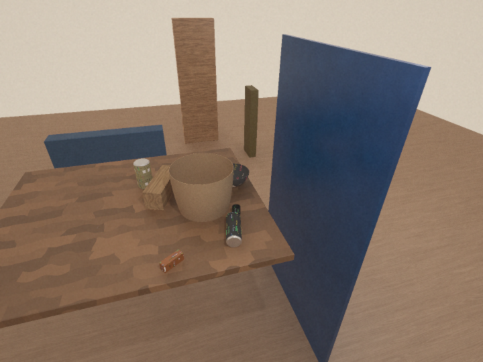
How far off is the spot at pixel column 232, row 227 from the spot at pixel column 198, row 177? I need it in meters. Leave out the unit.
0.330
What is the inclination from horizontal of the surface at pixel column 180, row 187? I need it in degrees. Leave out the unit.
88
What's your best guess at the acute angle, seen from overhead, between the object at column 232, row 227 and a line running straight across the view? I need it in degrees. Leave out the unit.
88
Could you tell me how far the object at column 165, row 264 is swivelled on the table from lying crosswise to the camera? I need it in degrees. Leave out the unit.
49
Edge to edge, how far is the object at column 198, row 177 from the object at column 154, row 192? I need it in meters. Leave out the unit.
0.040
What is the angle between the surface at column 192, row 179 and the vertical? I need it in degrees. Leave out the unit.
7
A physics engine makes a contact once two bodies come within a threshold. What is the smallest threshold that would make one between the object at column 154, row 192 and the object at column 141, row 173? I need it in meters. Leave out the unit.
0.033
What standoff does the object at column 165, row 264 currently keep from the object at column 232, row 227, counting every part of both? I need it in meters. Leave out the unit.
0.143
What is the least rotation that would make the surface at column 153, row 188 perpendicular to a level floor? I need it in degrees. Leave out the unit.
90
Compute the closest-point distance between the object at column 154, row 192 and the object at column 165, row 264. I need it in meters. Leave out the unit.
0.259
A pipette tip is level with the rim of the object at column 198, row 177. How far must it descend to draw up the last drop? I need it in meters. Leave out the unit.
0.177
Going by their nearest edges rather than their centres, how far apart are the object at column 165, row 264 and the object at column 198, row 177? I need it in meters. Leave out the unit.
0.165
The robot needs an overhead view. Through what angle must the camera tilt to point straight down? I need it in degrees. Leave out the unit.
58
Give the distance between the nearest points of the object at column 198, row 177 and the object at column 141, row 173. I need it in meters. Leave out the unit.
0.163
